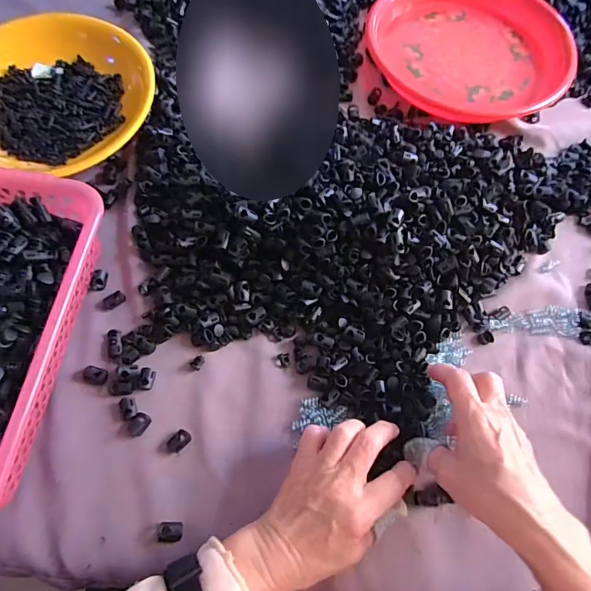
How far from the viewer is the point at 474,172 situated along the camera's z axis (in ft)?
1.459

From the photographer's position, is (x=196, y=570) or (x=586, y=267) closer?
(x=196, y=570)

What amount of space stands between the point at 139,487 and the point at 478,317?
349 mm

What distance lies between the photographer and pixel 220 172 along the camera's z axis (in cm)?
49.8

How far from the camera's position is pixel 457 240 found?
16.44 inches

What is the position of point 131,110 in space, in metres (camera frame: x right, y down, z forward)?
(-0.191, -0.213, 0.506)

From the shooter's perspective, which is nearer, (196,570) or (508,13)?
(196,570)

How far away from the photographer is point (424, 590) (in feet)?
1.074

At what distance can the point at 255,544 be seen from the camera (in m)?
0.292

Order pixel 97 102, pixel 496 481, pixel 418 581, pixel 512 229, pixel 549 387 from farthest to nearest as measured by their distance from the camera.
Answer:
pixel 97 102, pixel 512 229, pixel 549 387, pixel 418 581, pixel 496 481

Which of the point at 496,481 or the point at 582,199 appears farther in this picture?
the point at 582,199

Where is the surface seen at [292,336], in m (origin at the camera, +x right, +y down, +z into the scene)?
(-0.003, 0.042, 0.409)

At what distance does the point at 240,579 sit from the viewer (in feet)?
0.885

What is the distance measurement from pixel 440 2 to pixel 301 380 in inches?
21.62

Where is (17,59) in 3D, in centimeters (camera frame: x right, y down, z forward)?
(-32.9, -27.7, 52.0)

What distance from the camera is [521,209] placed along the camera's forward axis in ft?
1.468

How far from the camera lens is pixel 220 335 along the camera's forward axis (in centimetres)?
40.1

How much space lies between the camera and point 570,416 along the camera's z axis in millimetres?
384

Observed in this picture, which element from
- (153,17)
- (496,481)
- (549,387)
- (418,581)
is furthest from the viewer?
(153,17)

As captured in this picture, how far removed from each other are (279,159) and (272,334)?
243mm

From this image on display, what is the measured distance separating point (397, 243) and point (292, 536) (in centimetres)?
25.9

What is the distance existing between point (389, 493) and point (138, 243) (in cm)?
33.0

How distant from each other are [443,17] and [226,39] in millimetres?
293
